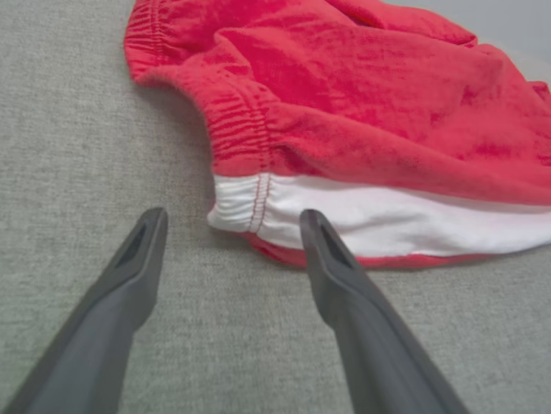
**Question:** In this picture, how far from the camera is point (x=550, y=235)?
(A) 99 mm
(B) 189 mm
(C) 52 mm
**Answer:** (B)

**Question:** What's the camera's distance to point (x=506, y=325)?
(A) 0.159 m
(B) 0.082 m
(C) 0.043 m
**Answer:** (A)

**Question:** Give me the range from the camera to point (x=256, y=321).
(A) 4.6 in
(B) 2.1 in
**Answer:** (A)

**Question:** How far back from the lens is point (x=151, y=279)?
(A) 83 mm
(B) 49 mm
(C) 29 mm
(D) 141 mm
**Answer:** (A)

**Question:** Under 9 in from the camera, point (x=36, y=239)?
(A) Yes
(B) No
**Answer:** (A)

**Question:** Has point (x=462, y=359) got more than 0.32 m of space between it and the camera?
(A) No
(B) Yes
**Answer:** (A)

